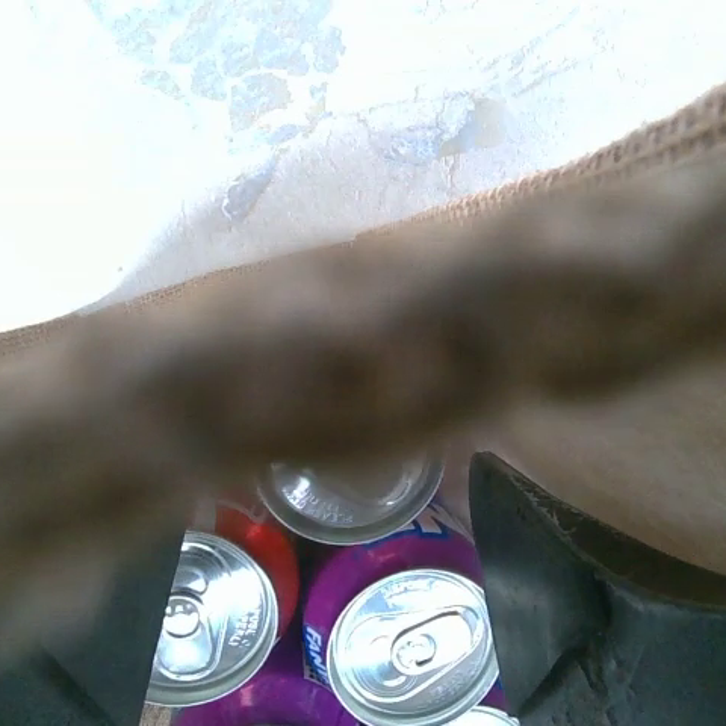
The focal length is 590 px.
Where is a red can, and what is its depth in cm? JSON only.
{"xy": [241, 521], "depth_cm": 16.9}
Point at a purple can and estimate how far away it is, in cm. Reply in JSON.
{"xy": [285, 696], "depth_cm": 18.3}
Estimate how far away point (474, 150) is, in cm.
26.6
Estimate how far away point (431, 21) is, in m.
0.26
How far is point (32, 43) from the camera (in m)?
0.24
